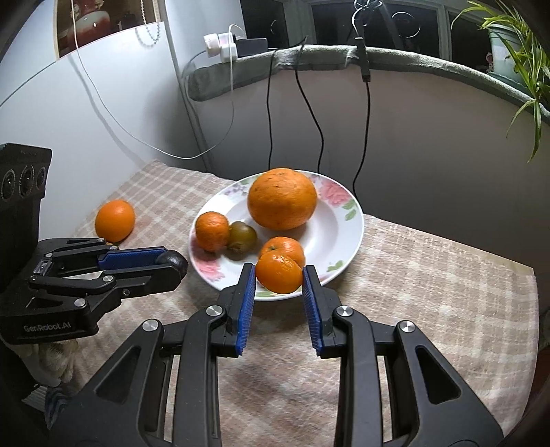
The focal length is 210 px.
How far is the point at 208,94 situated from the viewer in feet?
1.397

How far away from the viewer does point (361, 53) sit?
203 millimetres

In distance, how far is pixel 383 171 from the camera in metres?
0.321

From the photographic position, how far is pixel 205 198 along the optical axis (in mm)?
312

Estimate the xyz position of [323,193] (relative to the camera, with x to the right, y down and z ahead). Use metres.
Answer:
(0.054, -0.028, 0.240)

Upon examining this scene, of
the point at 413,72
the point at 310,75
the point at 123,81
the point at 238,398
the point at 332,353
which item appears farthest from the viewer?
the point at 123,81

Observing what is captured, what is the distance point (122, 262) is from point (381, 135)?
35.9 cm

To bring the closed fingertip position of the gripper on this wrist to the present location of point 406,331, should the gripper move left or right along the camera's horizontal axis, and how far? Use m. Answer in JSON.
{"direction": "right", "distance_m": 0.048}

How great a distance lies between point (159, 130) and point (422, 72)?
0.585m

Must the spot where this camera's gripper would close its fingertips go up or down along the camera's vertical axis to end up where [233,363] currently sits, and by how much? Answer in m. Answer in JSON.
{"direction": "down", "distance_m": 0.080}

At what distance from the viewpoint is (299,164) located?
0.417 metres

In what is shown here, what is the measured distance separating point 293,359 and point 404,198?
316 millimetres

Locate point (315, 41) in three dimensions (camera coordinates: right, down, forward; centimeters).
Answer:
(19.9, -90.5, 79.7)

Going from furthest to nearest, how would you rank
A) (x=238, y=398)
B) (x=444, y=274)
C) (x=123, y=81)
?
(x=123, y=81) → (x=444, y=274) → (x=238, y=398)

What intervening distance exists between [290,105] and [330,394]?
0.401 meters

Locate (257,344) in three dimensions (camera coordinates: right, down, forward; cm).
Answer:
(-1.6, 10.3, 15.0)

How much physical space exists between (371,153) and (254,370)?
1.101 ft

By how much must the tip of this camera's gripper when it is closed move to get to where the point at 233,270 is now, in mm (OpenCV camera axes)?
(-41, 13, 60)

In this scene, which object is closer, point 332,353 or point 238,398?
point 332,353

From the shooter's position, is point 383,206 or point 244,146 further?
point 244,146

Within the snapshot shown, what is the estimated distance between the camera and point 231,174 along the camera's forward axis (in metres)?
0.578

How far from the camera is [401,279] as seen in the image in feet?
0.554

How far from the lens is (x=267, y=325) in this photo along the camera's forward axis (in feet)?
0.529

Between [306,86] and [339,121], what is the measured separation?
3.17 inches

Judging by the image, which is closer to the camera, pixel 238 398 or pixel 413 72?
pixel 238 398

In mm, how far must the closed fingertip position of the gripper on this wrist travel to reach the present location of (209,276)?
71

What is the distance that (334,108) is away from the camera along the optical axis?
11.79 inches
